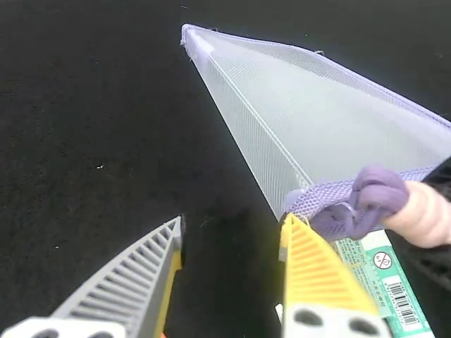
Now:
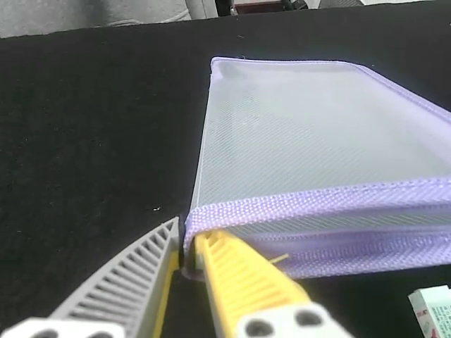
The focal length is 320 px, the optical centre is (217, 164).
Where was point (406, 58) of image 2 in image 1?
[324, 29]
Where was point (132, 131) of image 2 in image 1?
[67, 102]
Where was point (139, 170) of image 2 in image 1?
[75, 138]
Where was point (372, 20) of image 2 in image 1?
out of view
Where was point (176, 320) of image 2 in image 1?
hidden
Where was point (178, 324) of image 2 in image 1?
hidden
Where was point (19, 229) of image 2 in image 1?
out of view
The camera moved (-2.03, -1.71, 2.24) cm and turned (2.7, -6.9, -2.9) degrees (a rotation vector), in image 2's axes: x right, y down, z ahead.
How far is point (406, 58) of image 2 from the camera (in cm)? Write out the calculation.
Same point in image 1: (324, 29)
Lens distortion: small
With the camera's turn undone = (324, 29) rotated by (-2.7, 6.9, 2.9) degrees = (373, 47)
Shift in x = 373 − 406 = -33 px
Pixels from centre = 373 − 217 = 156 px
Depth = (focal length × move right − pixels from centre × move ahead) ÷ shift = (320 × (-2.03) − 156 × 2.24) ÷ (-33) = (-649.6 − 349.44) ÷ (-33) = -999.04 ÷ (-33) = 30.3 cm
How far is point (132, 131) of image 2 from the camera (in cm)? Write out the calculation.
Same point in image 1: (67, 102)
Lens distortion: small
With the camera's turn undone = (67, 102) rotated by (-2.7, 6.9, 2.9) degrees = (115, 114)
Shift in x = 115 − 132 = -17 px
Pixels from centre = 115 − 217 = -102 px
Depth = (focal length × move right − pixels from centre × move ahead) ÷ shift = (320 × (-2.03) − (-102) × 2.24) ÷ (-17) = (-649.6 − (-228.48)) ÷ (-17) = -421.12 ÷ (-17) = 24.8 cm
